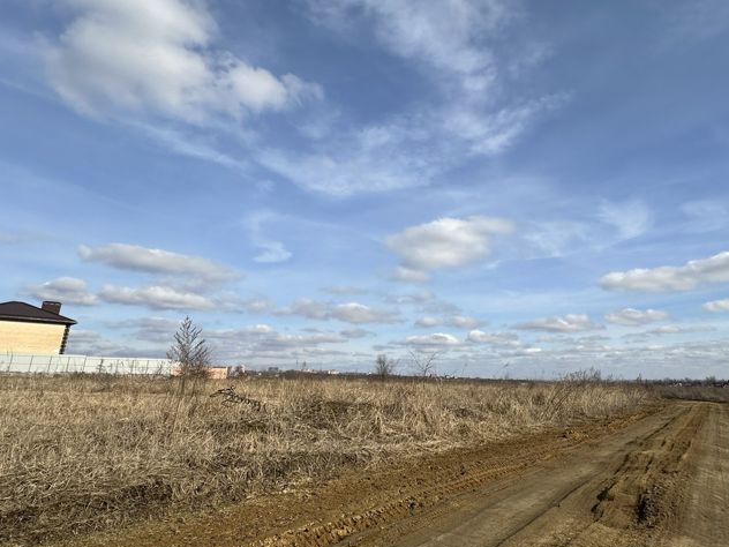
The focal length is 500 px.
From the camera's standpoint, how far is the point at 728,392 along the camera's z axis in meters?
72.3

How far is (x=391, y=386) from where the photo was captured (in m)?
24.4

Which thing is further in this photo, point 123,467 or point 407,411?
point 407,411

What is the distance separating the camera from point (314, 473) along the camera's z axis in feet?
27.6

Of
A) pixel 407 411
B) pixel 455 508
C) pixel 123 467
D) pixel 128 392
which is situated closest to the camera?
pixel 455 508

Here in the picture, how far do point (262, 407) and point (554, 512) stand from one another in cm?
1099

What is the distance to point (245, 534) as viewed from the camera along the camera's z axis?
5368 millimetres

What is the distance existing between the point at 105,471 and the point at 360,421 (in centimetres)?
652

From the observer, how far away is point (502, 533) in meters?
5.33

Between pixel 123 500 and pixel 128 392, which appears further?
pixel 128 392

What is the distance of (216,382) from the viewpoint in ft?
92.9

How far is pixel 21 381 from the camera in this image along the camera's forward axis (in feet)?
83.1

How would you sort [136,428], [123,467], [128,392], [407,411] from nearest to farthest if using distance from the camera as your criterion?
[123,467], [136,428], [407,411], [128,392]

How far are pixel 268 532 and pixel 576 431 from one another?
13347 mm

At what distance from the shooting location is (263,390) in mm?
21812

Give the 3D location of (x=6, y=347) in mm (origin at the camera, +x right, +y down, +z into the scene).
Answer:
(-30421, 6232, 48037)

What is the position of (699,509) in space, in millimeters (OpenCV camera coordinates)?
(4421, 3099, 6289)

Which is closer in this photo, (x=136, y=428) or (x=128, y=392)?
(x=136, y=428)

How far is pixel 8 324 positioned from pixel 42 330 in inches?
96.6

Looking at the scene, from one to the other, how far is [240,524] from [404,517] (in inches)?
71.3

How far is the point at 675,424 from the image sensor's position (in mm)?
20017

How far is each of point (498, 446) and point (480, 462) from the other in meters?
2.69

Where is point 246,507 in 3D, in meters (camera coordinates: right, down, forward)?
(-1.36, 2.80, 6.48)
